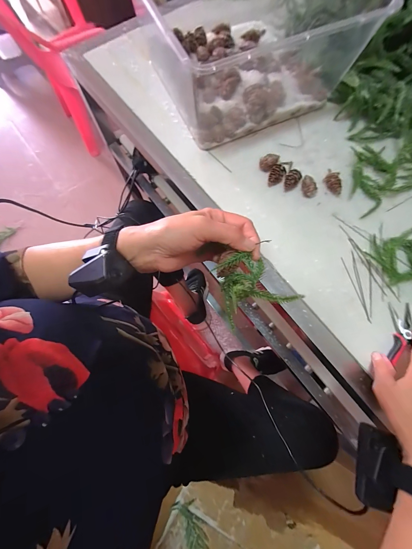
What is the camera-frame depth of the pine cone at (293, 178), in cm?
37.5
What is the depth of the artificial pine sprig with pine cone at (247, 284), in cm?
25.6
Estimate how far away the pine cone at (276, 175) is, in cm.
37.9
